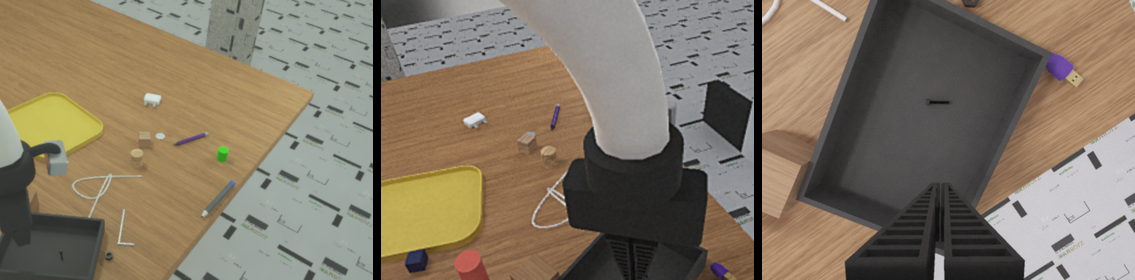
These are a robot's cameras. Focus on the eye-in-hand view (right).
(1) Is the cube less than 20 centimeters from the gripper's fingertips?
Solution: yes
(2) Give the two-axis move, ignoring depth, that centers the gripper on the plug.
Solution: 8.9 centimeters right, 7.5 centimeters up
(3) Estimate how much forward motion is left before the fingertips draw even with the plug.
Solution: 5.5 centimeters
